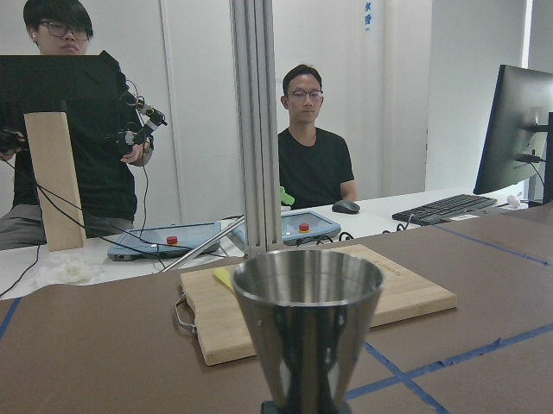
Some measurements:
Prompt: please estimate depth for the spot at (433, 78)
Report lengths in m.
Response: approx. 2.313 metres

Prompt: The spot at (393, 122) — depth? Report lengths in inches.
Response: approx. 101.7 inches

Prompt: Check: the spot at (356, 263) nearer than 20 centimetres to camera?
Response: yes

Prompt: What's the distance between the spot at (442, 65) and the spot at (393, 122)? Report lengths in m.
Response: approx. 0.433 metres

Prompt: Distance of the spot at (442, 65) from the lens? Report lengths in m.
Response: approx. 2.321 metres

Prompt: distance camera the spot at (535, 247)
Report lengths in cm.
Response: approx. 73.3 centimetres

